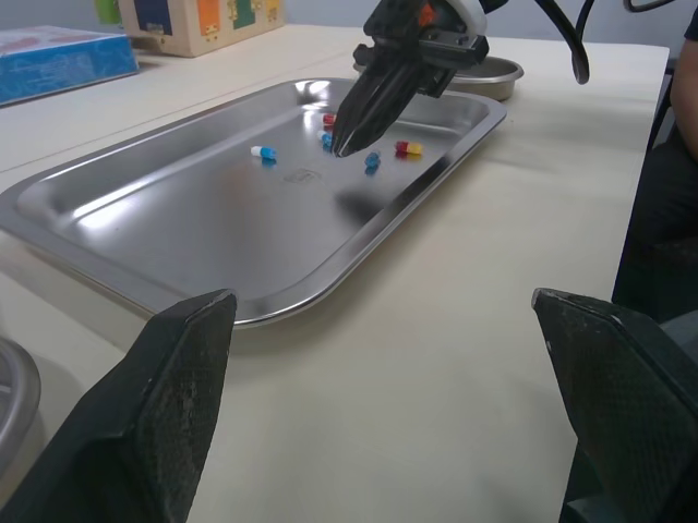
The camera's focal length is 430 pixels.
From where the picture was taken, point (344, 112) is about 10 inches away.
The actual distance between point (496, 246) and point (353, 155) is close to 6 inches.
Comparing the red-yellow capsule at (409, 148) with point (308, 495), the nearer to the camera is point (308, 495).
A string stretched from point (295, 196) to the red-yellow capsule at (409, 148) would measure 4 inches.
Between point (371, 157) and point (344, 112), the distance is 2 inches.
Point (496, 246) is at a depth of 8 inches.
For point (485, 196) versus point (353, 155), closer to the camera is point (485, 196).
